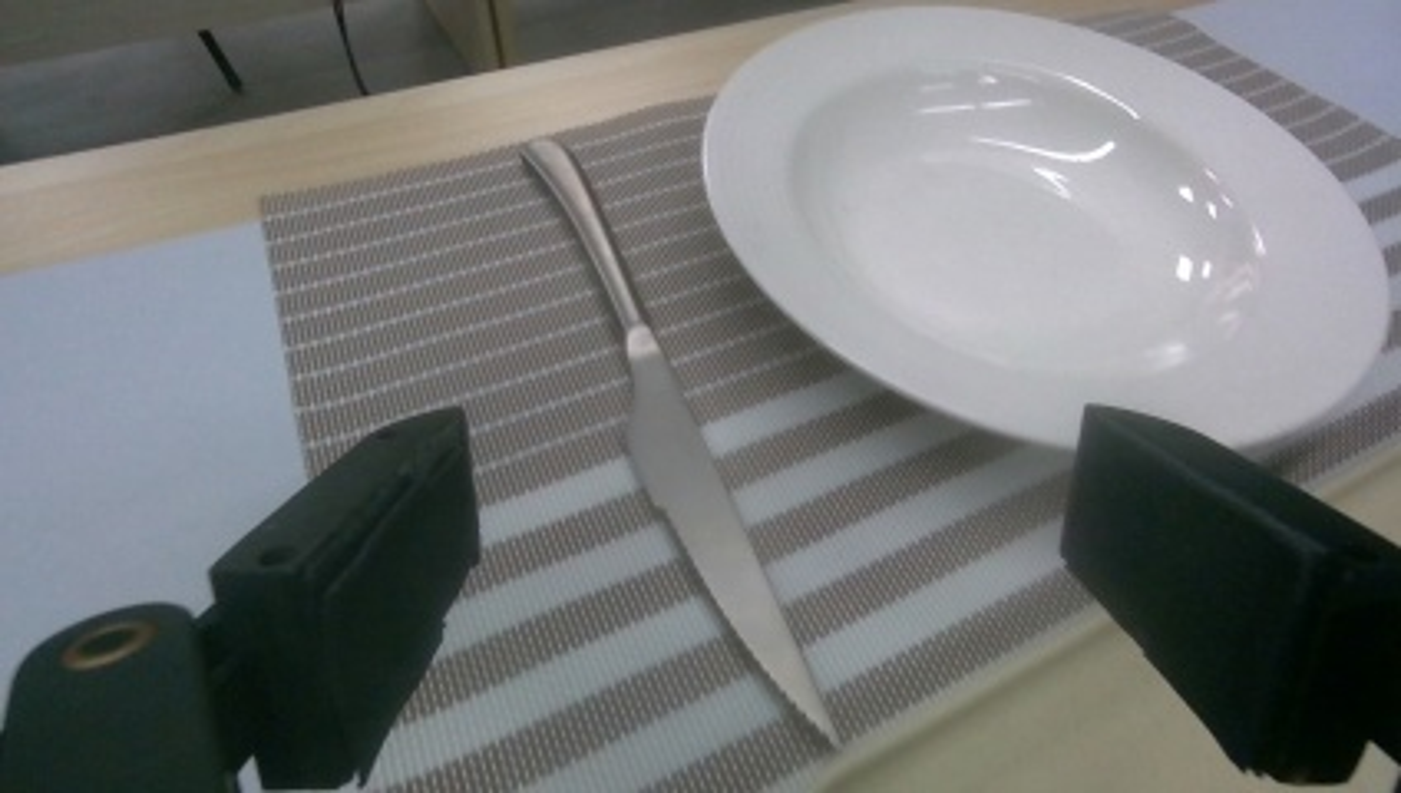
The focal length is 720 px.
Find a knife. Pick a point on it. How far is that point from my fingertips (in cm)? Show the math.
Where the fingertips would meet: at (762, 444), depth ≈ 11.4 cm
Knife: at (675, 447), depth ≈ 20.2 cm
Ahead = object depth − fingertip depth = 20.2 − 11.4 = 8.8 cm
Right of the fingertips ≈ -1.7 cm
Down from the fingertips ≈ 0.7 cm
Total distance = √(ahead² + right² + down²) = √(8.8² + (-1.7)² + 0.7²) = 9.0 cm
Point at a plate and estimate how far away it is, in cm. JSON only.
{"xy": [1039, 216], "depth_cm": 26.5}
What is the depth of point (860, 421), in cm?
21.2
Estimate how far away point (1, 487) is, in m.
0.185
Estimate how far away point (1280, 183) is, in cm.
24.1
